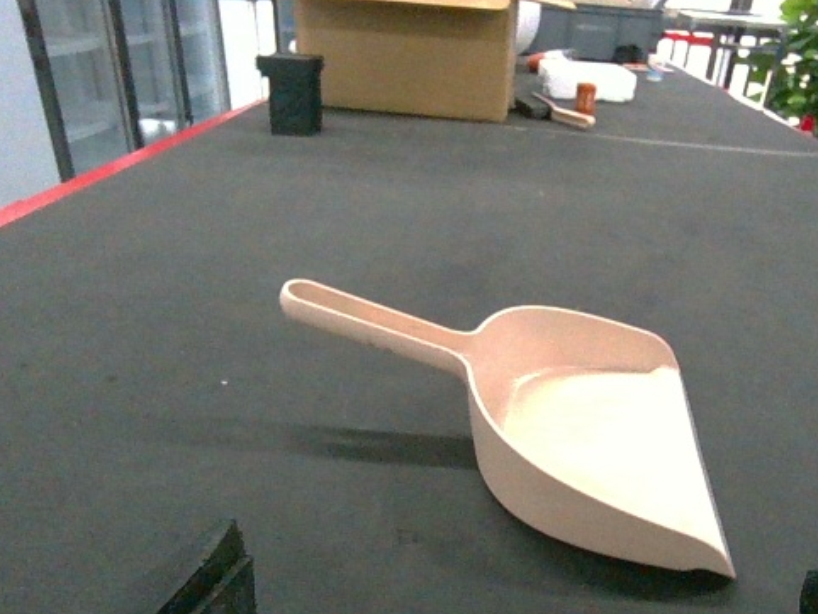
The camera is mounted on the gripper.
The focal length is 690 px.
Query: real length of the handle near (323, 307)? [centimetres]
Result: 12.5
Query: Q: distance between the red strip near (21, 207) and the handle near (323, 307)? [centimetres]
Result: 62.1
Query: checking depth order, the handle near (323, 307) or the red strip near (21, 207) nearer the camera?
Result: handle
